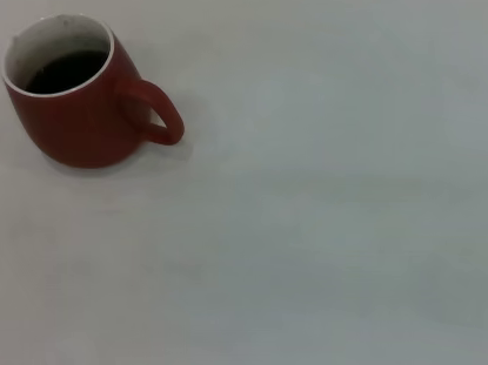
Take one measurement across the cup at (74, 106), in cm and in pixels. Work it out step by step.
True span: about 9.8 cm
Edges: (33, 141), (130, 60)
Span in pixels = sqrt((130 - 33)^2 + (141 - 60)^2) = 126 px
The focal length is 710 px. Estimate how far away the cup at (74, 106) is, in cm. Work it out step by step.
Distance = focal length * true span / span in pixels = 710 * 9.8 / 126 = 55.2 cm
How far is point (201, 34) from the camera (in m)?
0.637
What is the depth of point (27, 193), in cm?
55.6
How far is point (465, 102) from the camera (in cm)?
59.8
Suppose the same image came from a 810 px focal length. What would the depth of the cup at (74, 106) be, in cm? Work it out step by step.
Distance = focal length * true span / span in pixels = 810 * 9.8 / 126 = 63.0 cm
